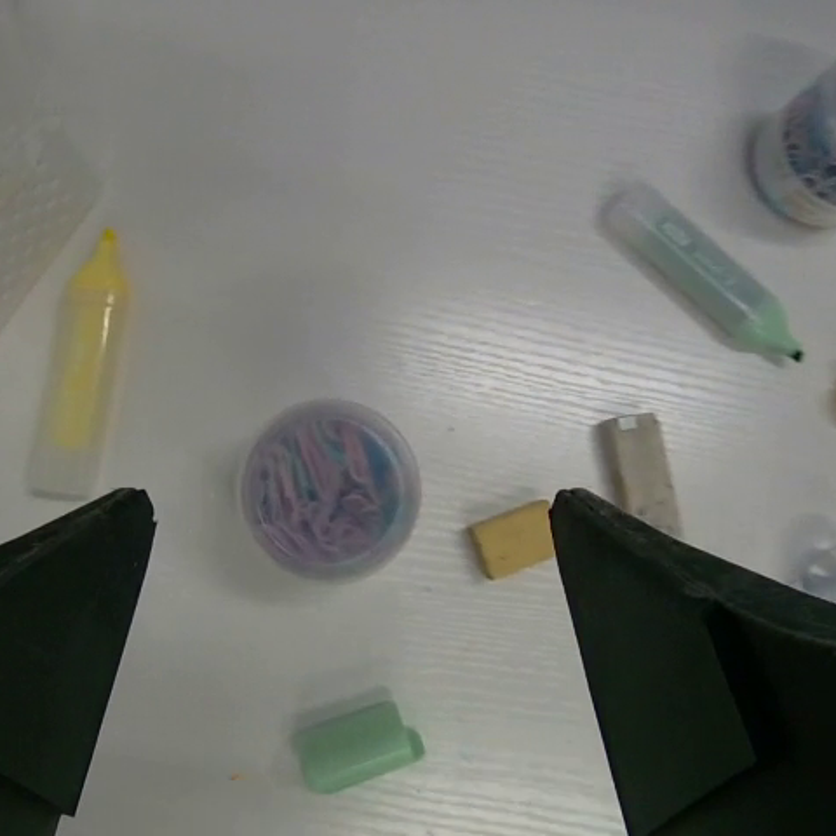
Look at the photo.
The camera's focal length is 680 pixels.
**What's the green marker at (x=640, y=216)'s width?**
Around 0.9 inches.

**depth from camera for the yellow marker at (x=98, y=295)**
Around 10.1 inches.

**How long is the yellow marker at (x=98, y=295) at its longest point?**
Around 4.1 inches.

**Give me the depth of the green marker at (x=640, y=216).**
Around 11.2 inches.

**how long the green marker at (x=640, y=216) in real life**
Around 4.1 inches.

